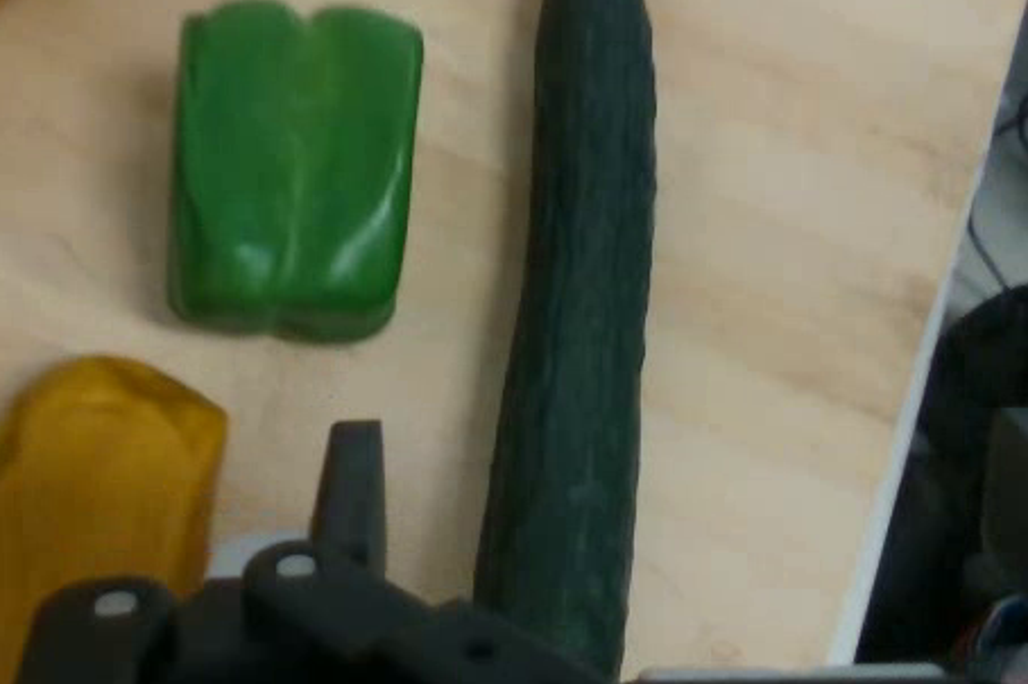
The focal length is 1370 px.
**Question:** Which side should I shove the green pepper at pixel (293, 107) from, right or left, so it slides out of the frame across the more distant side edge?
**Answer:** Left

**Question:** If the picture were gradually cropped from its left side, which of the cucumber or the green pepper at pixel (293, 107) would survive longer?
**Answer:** The cucumber

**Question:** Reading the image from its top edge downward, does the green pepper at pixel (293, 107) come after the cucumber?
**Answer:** No

